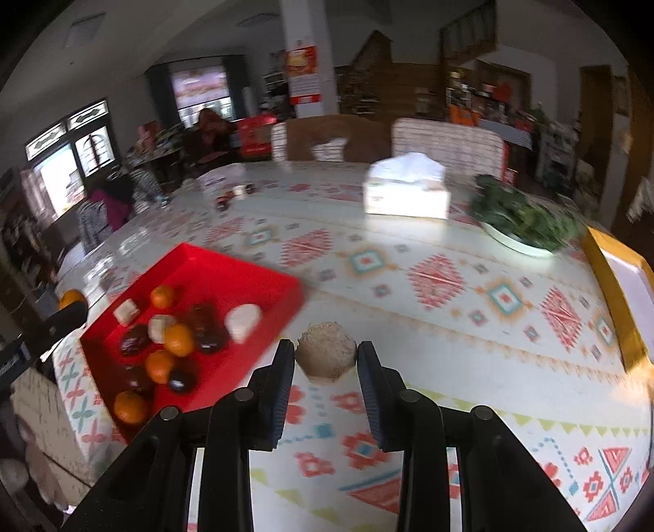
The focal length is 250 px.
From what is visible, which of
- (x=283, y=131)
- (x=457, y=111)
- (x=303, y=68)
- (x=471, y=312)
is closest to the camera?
(x=471, y=312)

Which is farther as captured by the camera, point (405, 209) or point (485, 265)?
point (405, 209)

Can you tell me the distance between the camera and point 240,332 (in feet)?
0.71

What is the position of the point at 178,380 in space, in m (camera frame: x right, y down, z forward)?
(-0.129, 0.087, 0.185)

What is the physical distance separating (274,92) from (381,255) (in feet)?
9.83

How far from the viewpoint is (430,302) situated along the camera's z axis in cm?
25.4

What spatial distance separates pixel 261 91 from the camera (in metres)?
4.91

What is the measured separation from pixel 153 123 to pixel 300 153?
391.2cm

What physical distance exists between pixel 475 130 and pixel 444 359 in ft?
2.74

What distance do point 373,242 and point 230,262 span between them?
0.20m

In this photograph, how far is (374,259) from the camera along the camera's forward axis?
12.61 inches

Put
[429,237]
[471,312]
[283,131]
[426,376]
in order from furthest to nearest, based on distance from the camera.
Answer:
[283,131] → [429,237] → [471,312] → [426,376]

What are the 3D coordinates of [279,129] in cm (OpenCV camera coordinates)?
(-18.2, -64.5, 90.6)

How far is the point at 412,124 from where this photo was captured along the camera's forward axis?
0.70 metres

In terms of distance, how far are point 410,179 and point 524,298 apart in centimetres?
25.9

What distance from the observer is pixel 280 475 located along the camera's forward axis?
5.67 inches

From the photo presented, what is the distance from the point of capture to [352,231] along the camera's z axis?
376mm

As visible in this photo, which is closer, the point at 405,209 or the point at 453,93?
the point at 405,209

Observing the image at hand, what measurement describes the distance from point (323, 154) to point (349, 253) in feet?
2.34

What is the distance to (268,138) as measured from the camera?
2.39 meters

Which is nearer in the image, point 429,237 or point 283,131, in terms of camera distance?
point 429,237

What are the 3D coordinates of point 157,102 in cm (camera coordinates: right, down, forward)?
(-337.8, -366.8, 326.0)

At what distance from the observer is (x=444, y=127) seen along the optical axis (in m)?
0.67
